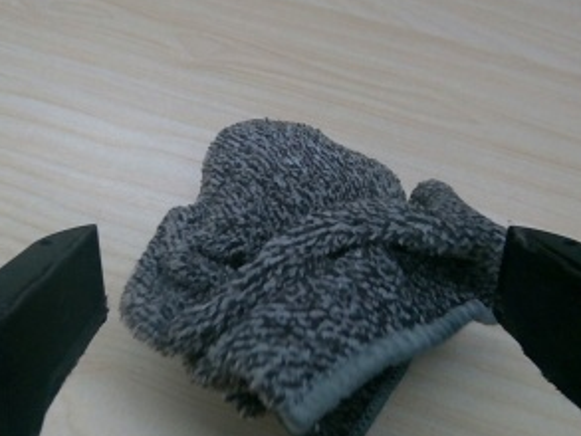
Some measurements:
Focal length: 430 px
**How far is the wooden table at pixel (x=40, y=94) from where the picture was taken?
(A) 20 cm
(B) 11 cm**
(A)

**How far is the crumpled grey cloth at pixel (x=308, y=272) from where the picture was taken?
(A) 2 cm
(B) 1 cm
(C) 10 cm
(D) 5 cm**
(C)

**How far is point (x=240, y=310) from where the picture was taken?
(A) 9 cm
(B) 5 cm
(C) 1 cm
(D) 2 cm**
(A)

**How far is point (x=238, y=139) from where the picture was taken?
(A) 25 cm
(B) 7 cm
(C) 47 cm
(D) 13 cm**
(D)

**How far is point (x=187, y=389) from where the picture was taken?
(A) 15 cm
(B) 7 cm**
(A)

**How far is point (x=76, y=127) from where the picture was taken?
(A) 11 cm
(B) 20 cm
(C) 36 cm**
(B)

